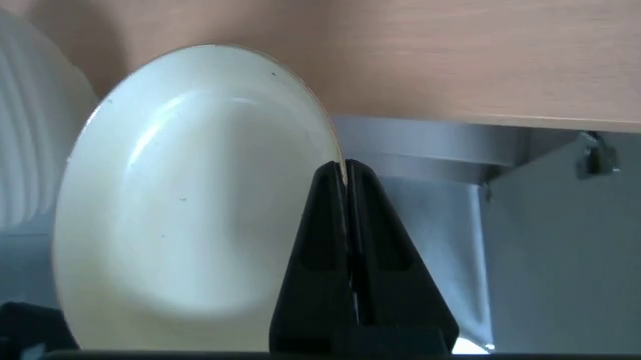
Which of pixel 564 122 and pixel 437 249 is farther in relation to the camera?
pixel 437 249

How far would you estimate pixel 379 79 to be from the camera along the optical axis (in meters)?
0.21

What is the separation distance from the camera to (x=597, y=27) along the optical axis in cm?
17.9

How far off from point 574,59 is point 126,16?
339 millimetres

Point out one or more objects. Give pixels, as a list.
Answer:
- plate (190, 200)

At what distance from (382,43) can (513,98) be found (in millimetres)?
86

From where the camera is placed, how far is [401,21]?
0.21 metres

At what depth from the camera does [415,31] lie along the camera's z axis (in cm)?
20.8

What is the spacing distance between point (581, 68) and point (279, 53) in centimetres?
18.2

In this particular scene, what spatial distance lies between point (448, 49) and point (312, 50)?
0.287ft

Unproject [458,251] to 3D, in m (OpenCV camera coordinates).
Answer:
(0.361, 0.190, 0.859)

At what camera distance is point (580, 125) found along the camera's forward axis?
0.573 feet

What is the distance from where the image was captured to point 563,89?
17.7 cm

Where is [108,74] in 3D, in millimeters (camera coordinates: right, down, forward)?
(-181, -90, 278)

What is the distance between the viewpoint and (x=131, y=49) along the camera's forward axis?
0.28 m

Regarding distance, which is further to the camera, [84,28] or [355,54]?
[84,28]

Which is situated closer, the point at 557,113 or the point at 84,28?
the point at 557,113

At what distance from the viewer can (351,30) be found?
0.22 metres
